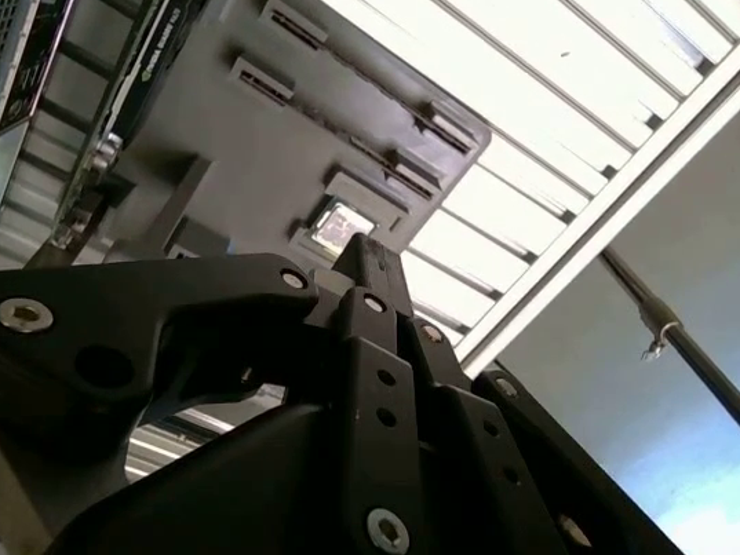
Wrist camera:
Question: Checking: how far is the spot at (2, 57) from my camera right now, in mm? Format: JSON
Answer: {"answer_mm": 250}

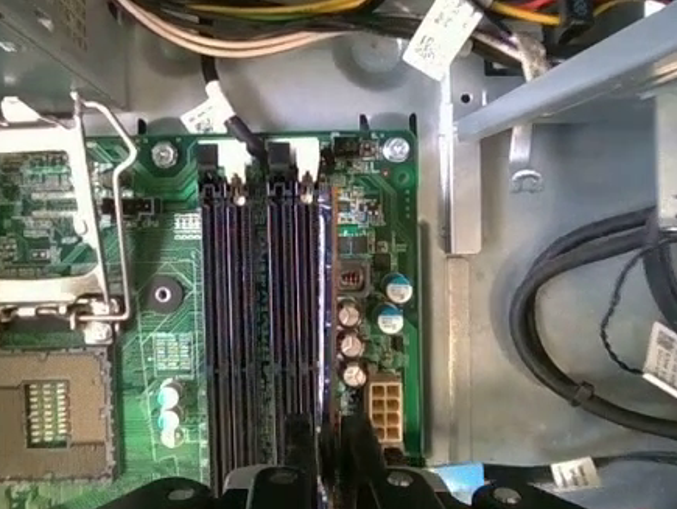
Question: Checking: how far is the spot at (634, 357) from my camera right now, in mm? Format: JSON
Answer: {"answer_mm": 217}

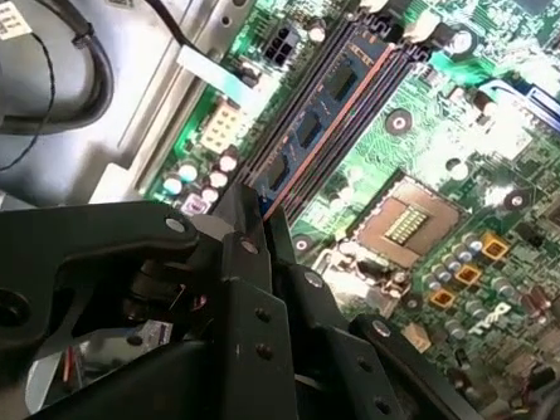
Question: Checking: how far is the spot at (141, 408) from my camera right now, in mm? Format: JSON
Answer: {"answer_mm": 67}

